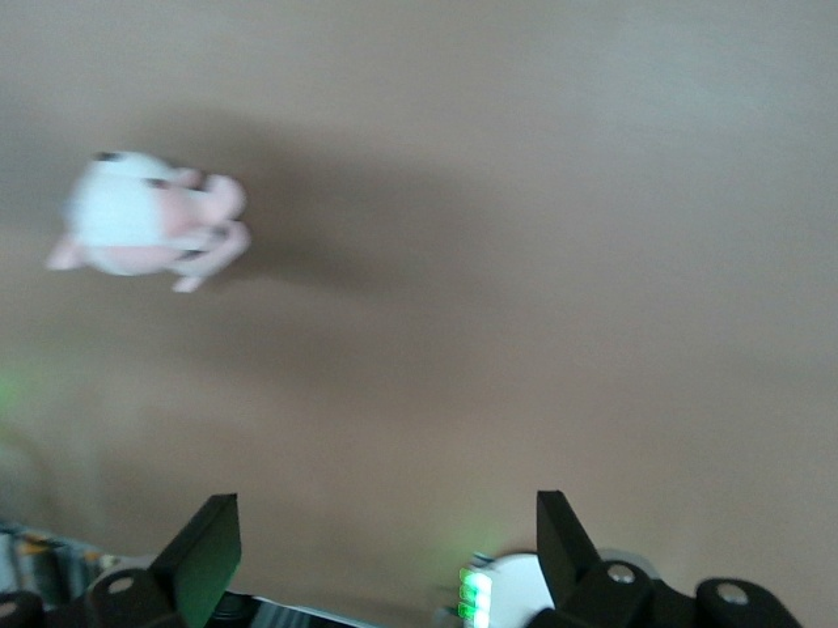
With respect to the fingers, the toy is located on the left.
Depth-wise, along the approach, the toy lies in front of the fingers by 0.31 m.
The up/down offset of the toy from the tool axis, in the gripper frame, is 0.12 m up.
